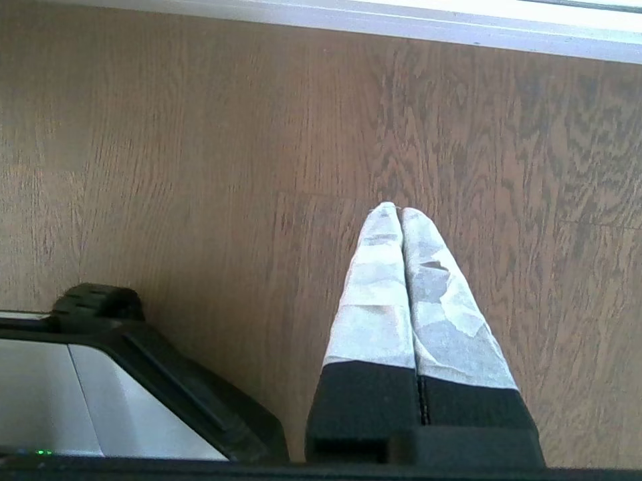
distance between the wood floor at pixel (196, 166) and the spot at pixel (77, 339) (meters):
0.280
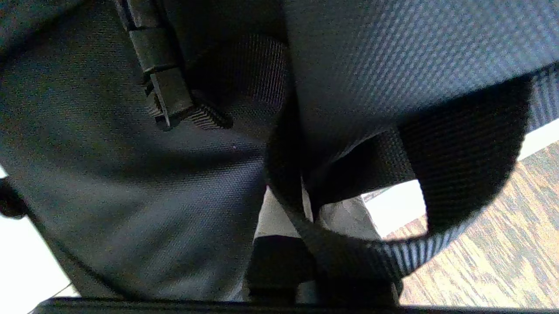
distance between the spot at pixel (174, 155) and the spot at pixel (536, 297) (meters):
0.327
